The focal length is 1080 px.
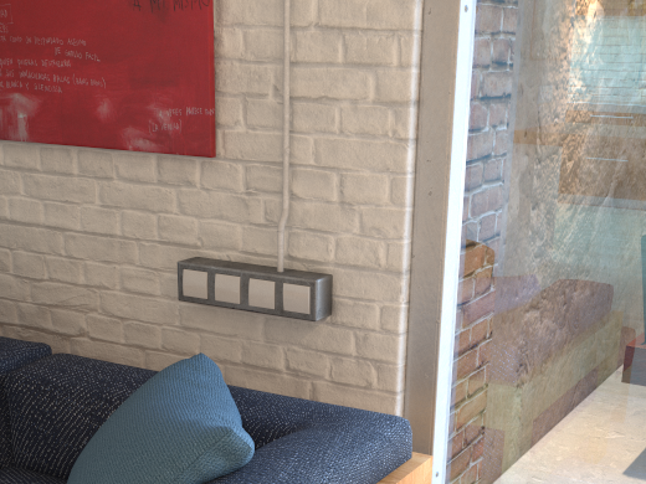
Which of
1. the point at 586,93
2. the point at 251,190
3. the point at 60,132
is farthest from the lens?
the point at 60,132

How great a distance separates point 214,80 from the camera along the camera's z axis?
8.89 feet

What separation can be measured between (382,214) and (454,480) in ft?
2.27

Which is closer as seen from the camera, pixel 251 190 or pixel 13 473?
pixel 13 473

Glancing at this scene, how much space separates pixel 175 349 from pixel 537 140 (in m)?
1.09

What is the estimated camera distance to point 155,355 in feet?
9.67

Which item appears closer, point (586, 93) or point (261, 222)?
point (586, 93)

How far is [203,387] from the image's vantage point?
7.51ft

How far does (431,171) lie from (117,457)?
981 millimetres

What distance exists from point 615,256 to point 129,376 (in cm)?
114

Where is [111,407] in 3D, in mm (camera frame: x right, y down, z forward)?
(-484, 374, 2458)

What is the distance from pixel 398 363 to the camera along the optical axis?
2591mm

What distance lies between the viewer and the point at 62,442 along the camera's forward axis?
2.52 metres

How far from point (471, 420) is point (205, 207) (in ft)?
2.79

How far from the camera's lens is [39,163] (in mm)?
3040

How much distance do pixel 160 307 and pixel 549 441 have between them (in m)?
1.08

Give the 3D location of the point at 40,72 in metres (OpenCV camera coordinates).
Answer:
(-0.72, -0.42, 2.95)

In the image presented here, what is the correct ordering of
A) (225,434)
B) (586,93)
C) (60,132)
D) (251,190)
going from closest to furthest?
(225,434), (586,93), (251,190), (60,132)

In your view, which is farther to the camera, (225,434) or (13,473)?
(13,473)

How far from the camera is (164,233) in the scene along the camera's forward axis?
2.87 m

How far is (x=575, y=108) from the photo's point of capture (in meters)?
2.41

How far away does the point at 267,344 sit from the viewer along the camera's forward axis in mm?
2765

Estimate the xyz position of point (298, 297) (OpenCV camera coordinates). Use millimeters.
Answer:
(-57, 132, 2600)
